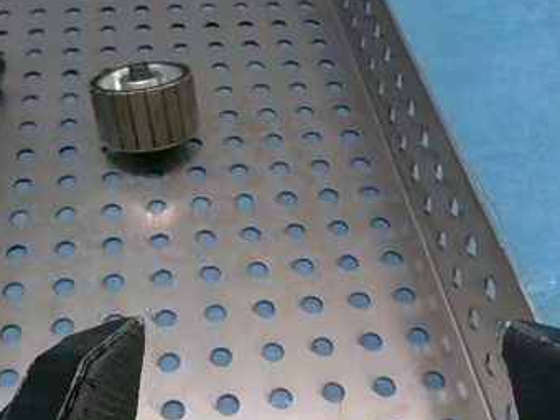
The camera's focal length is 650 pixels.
Is it the case that the spot at pixel (x=450, y=182) lies farther from the camera than the spot at pixel (x=313, y=50)? Write 1 for yes and 0 for no. Answer: 0
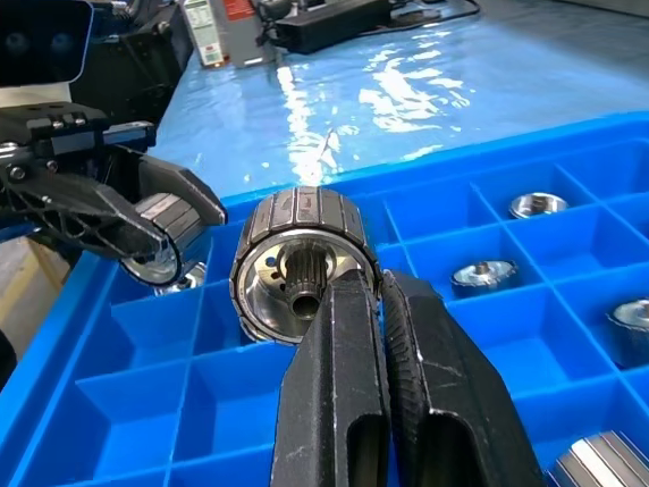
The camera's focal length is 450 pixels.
Is it the case that the spot at pixel (x=563, y=200) lies farther from the camera than the spot at pixel (x=323, y=217)? Write 1 for yes and 0 for no. Answer: 1
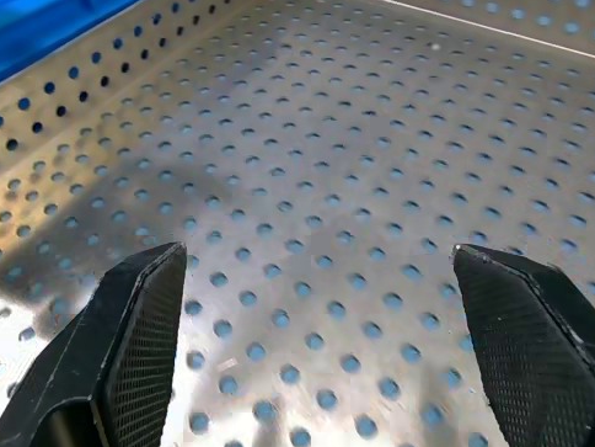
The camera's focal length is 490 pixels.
Is it the case that the spot at pixel (x=202, y=160) lies farther from the camera than the spot at pixel (x=176, y=54)? Write 1 for yes and 0 for no. Answer: 0
